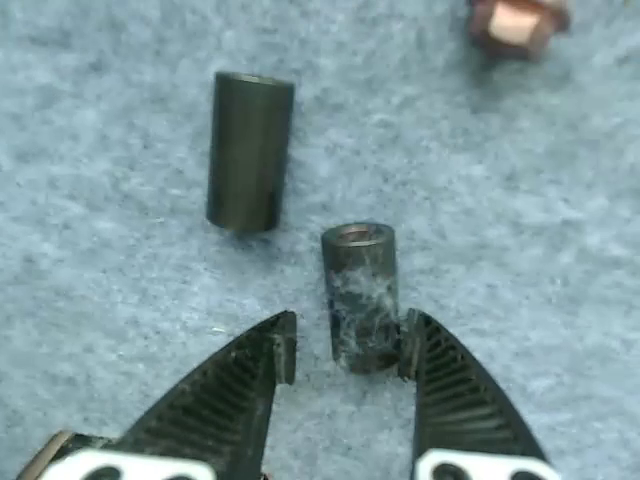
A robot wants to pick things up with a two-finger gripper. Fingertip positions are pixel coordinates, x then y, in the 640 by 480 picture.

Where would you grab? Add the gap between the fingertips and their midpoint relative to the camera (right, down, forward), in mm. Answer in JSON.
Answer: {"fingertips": [[174, 137], [338, 165]], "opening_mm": 41, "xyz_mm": [-18, -22, 109]}

